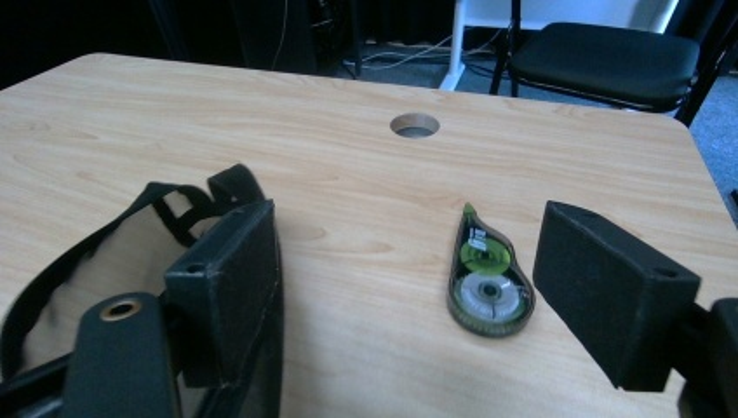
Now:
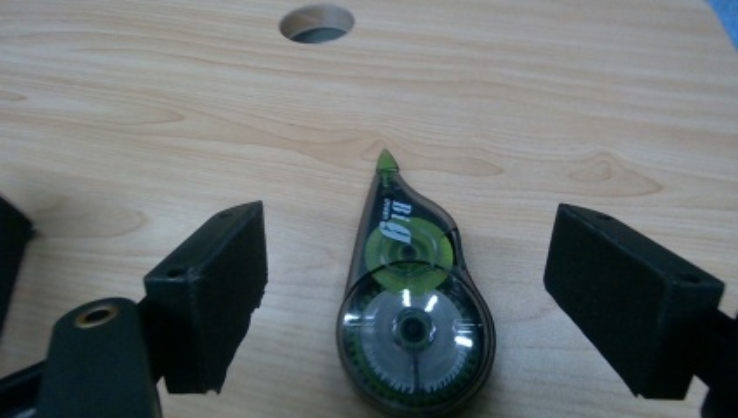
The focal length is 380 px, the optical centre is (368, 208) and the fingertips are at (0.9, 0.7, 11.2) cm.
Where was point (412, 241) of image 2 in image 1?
[487, 250]
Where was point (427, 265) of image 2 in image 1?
[496, 261]
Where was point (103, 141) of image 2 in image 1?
[291, 188]
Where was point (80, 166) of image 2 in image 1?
[281, 201]
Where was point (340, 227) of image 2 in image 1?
[441, 243]
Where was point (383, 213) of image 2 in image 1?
[470, 235]
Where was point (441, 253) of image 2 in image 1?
[503, 256]
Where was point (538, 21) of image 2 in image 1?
[563, 131]
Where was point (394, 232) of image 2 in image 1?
[476, 244]
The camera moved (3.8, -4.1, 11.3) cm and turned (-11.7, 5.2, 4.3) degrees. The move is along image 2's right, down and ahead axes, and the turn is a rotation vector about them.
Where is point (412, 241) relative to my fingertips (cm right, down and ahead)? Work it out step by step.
In image 1: (487, 250)
Lens distortion: small
Corrected for the turn = (487, 250) rotated by (11.7, -5.2, -4.3) degrees = (450, 165)
Disparity in y = 165 - 241 = -76 px
Pixels from centre = 165 - 208 = -43 px
Depth = (focal length * move down - pixels from centre * move ahead) / disparity = (380 * (-4.1) - (-43) * 11.3) / (-76) = (-1558 - (-485.9)) / (-76) = -1072.1 / (-76) = 14.1 cm
Right of the camera = (x - centre x) * depth / focal length = (412 - 368) * 14.1 / 380 = 1.6 cm
Down from the camera = (y - centre y) * depth / focal length = (241 - 208) * 14.1 / 380 = 1.2 cm
From the fingertips = (right, down, depth) - fingertips = (1.6, 1.2, 14.1) - (0.9, 0.7, 11.2) = (0.7, 0.5, 2.9) cm
Between the fingers? no
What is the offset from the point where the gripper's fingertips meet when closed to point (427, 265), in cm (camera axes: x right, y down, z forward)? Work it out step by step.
In image 1: (496, 261)
Lens distortion: small
Corrected for the turn = (496, 261) rotated by (11.7, -5.2, -4.3) degrees = (459, 175)
Disparity in y = 175 - 265 = -90 px
Pixels from centre = 175 - 208 = -33 px
Depth = (focal length * move down - pixels from centre * move ahead) / disparity = (380 * (-4.1) - (-33) * 11.3) / (-90) = (-1558 - (-372.9)) / (-90) = -1185.1 / (-90) = 13.2 cm
Right of the camera = (x - centre x) * depth / focal length = (427 - 368) * 13.2 / 380 = 2.0 cm
Down from the camera = (y - centre y) * depth / focal length = (265 - 208) * 13.2 / 380 = 2.0 cm
From the fingertips = (right, down, depth) - fingertips = (2.0, 2.0, 13.2) - (0.9, 0.7, 11.2) = (1.1, 1.3, 2.0) cm
Between the fingers? no
